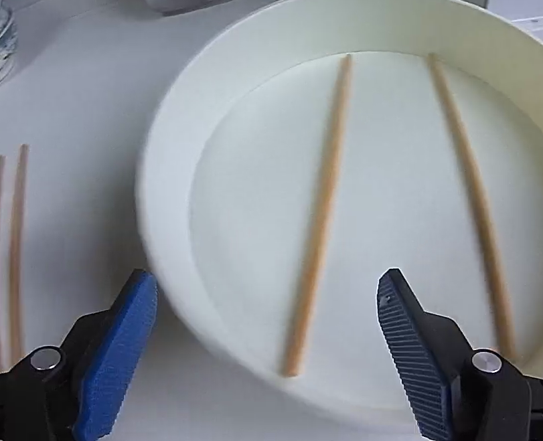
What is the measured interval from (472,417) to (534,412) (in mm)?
15

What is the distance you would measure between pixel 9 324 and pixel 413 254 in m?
0.280

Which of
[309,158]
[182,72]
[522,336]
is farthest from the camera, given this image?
[309,158]

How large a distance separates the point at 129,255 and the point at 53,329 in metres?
0.077

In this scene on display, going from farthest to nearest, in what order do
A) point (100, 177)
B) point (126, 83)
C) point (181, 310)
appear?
point (126, 83), point (100, 177), point (181, 310)

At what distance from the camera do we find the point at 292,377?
200 mm

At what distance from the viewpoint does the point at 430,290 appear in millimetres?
217

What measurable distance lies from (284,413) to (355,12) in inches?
11.03

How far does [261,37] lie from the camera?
272 mm

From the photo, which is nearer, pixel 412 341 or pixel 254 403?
pixel 412 341

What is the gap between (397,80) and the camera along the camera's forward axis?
292 mm

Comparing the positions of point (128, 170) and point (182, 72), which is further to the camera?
point (128, 170)

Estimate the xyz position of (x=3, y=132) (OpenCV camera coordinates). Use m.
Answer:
(-0.272, -0.083, 0.346)

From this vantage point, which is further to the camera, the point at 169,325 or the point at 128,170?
the point at 128,170

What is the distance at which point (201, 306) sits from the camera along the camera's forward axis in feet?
0.644

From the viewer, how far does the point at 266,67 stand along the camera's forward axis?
0.959 feet

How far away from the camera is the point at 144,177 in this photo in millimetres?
200

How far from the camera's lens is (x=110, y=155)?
315mm

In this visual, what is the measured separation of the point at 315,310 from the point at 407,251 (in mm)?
63

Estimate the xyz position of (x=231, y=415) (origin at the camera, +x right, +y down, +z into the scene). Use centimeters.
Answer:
(-2.2, 11.3, 21.8)

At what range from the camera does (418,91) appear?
11.23 inches

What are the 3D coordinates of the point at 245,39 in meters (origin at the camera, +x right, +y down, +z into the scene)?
(-0.018, -0.124, 0.264)

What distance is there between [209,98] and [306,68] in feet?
0.287
